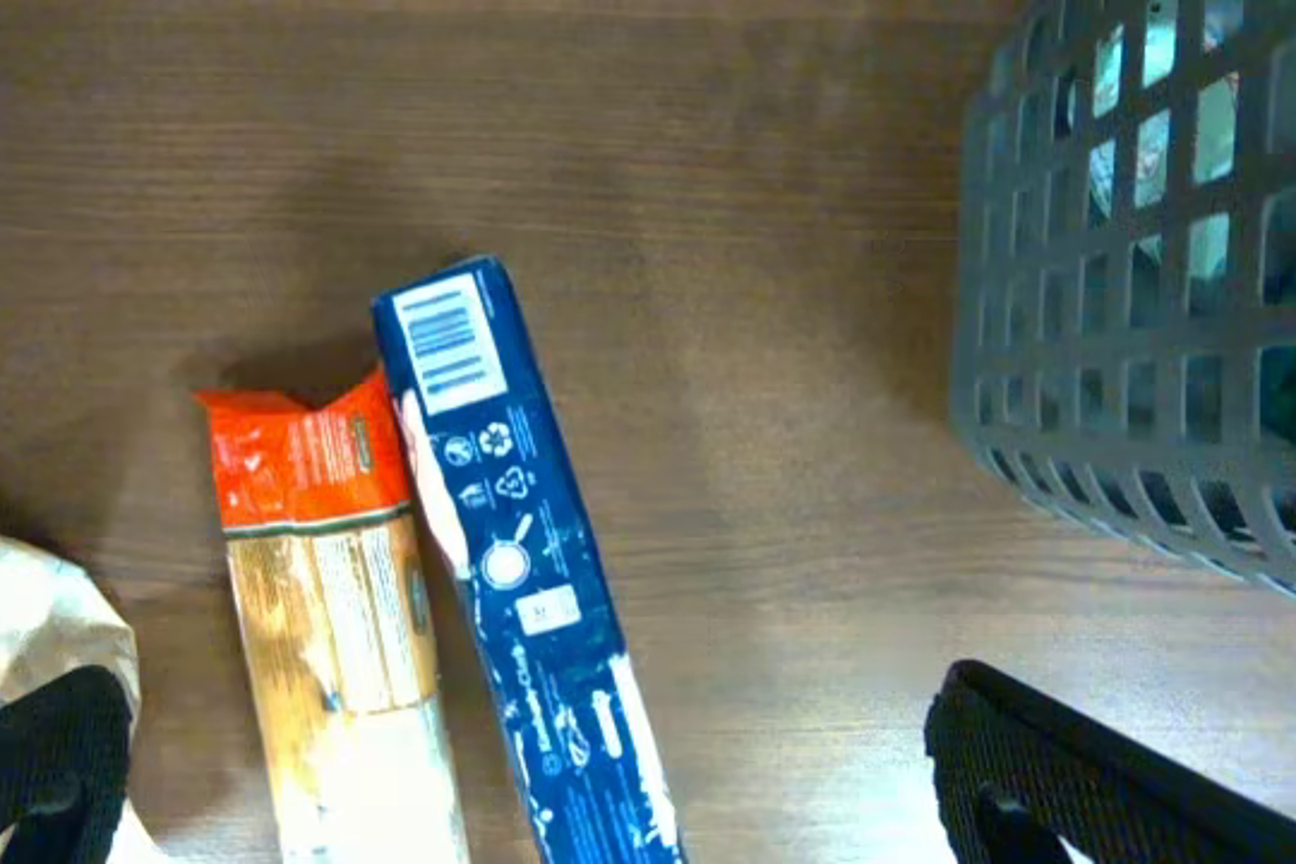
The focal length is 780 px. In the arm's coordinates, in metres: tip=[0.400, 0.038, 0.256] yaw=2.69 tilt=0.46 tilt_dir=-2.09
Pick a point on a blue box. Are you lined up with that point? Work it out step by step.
Blue box: at (507, 517)
Going straight down, the gripper lands at: (534, 528)
Error right in the picture: about -0.010 m
Error up in the picture: about 0.004 m
Picture right, in the arm's axes = (cos(yaw), sin(yaw)) = (cos(2.69), sin(2.69)) = (-0.900, 0.436)
Picture up, in the arm's axes = (-sin(yaw), cos(yaw)) = (-0.436, -0.900)
Move = error right * picture right + error up * picture up = -0.010 * (-0.900, 0.436) + 0.004 * (-0.436, -0.900) = (0.007, -0.008) m
New position = tip + move = (0.400, 0.038) + (0.007, -0.008) = (0.407, 0.030) m
Distance to move = sqrt(0.007^2 + (-0.008)^2) = 0.011 m
Lined up (within 0.02 m)? 0.011 < 0.02, so yes
